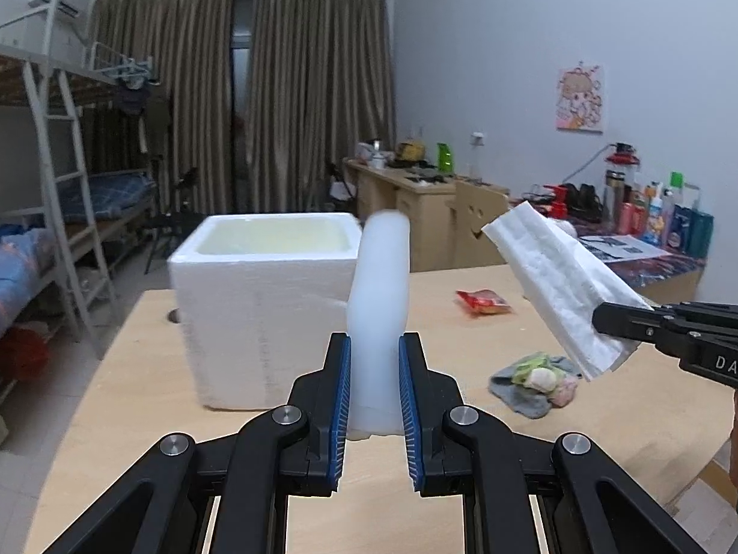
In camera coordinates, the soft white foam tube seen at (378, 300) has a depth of 13.1 centimetres.
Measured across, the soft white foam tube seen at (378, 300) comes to 2.0 centimetres.
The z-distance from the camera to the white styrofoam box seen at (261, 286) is 28.9 centimetres.
